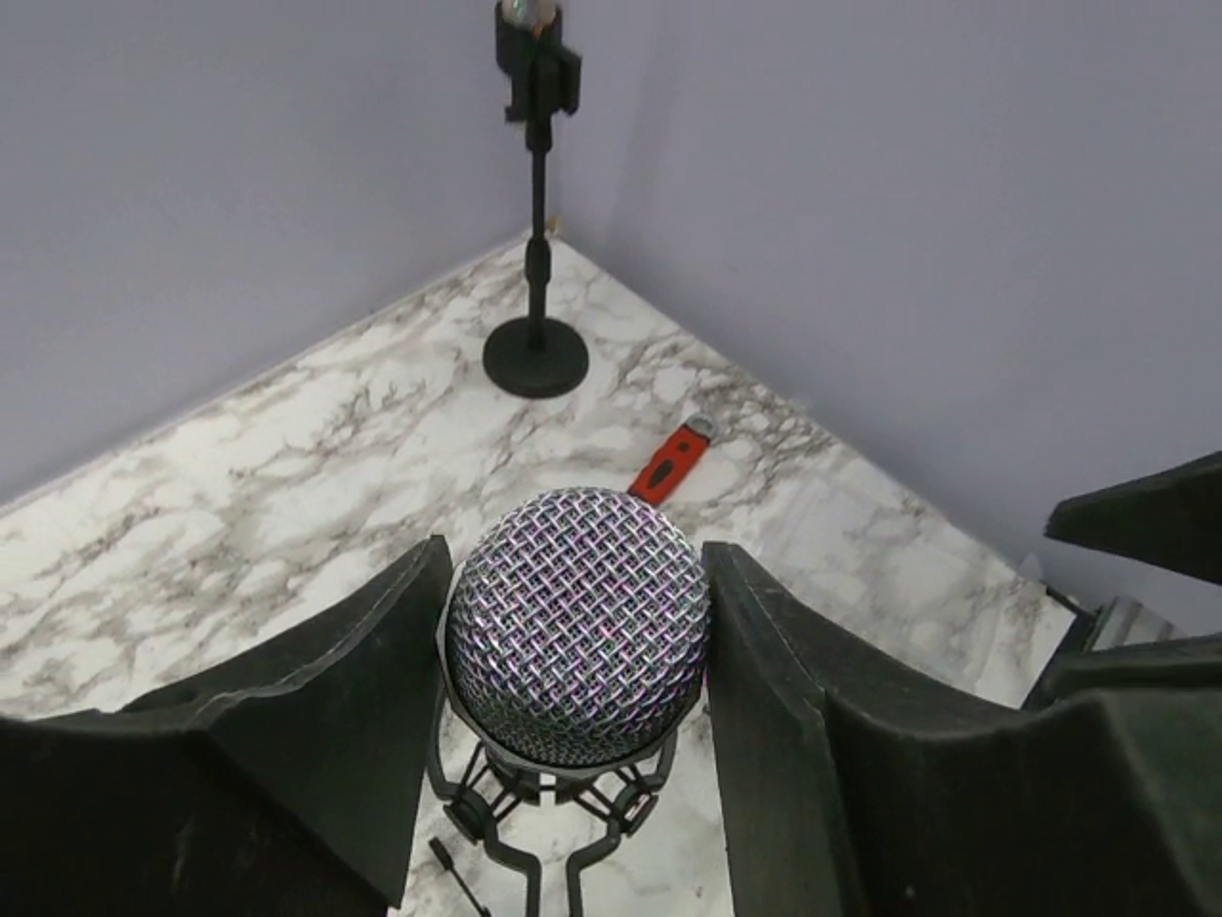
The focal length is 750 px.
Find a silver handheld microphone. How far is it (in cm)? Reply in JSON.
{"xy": [575, 625], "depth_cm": 12.5}
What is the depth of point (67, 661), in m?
0.554
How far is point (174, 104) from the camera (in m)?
0.539
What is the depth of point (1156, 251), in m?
0.518
